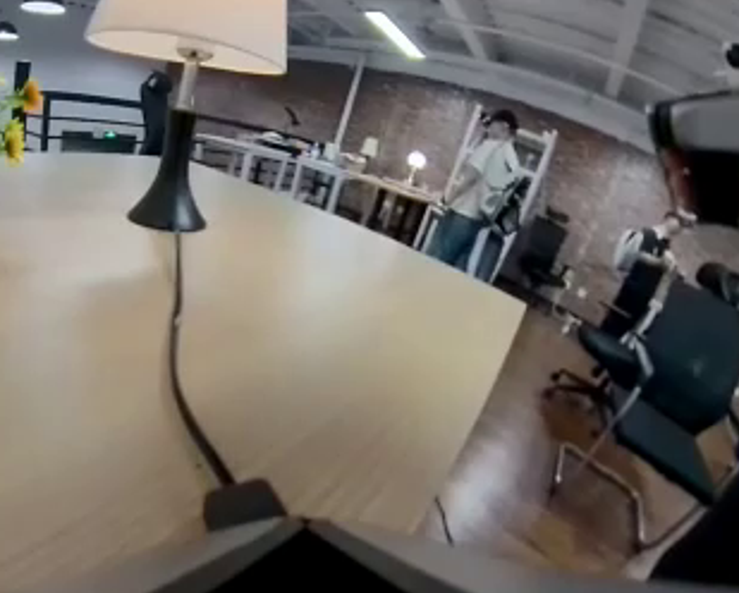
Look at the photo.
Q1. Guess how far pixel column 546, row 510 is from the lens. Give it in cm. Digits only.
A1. 127.9

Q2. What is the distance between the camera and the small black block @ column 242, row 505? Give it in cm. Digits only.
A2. 10.3

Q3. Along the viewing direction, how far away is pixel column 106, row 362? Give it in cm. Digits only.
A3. 14.9

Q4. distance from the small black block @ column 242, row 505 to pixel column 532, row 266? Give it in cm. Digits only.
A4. 507.5

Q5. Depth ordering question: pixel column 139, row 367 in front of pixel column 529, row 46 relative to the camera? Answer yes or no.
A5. yes

